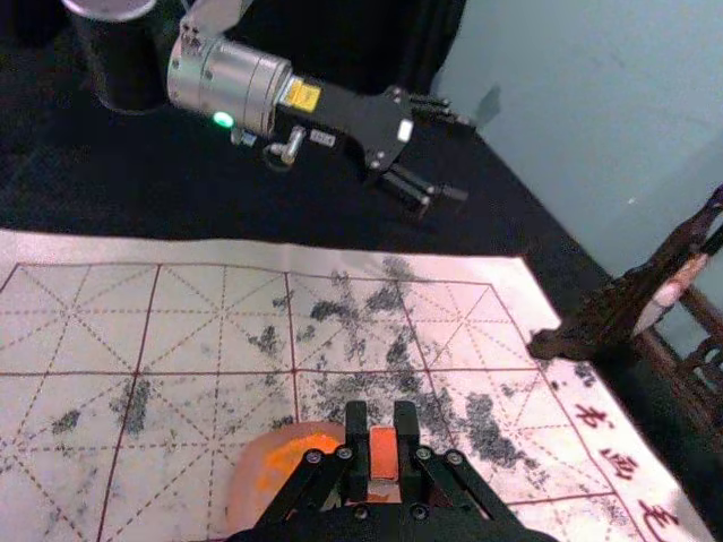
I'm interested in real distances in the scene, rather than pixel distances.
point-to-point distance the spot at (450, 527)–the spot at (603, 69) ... 562 mm
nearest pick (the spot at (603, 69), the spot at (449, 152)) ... The spot at (603, 69)
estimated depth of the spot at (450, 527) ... 102 mm
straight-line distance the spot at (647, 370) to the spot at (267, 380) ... 318 mm
